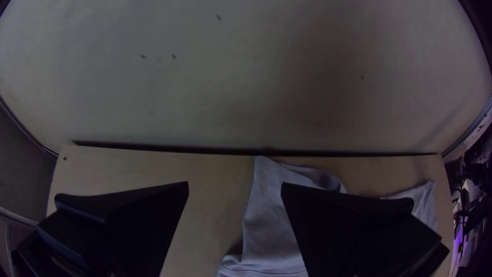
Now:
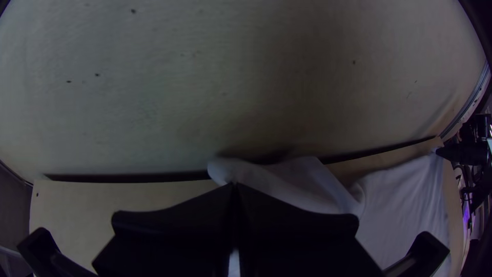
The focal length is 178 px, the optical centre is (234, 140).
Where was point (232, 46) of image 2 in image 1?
[281, 57]
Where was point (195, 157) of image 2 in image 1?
[230, 135]
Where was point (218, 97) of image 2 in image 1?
[263, 90]
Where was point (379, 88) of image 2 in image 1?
[381, 99]
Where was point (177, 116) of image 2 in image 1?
[228, 100]
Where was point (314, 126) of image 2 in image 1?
[327, 123]
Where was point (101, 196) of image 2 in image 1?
[139, 162]
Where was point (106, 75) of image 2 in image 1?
[181, 59]
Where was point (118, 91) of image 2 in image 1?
[187, 73]
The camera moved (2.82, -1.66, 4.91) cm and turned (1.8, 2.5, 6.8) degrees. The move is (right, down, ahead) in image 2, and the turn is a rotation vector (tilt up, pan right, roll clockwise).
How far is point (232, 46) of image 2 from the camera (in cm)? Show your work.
Same point in image 1: (281, 57)
Lens distortion: too large to triangulate
Depth by eye ≈ 10.1 cm
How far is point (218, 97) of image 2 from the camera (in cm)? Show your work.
Same point in image 1: (263, 90)
Lens distortion: small
Corrected for the turn = (263, 90) rotated by (-1.8, -2.5, -6.8) degrees = (249, 94)
Shift in x = 249 − 218 = 31 px
Pixels from centre = 249 − 234 = 15 px
Depth = (focal length × move right − pixels from centre × move ahead) / shift = (178 × 2.82 − 15 × 4.91) / 31 = (501.96 − 73.65) / 31 = 428.31 / 31 = 13.8 cm
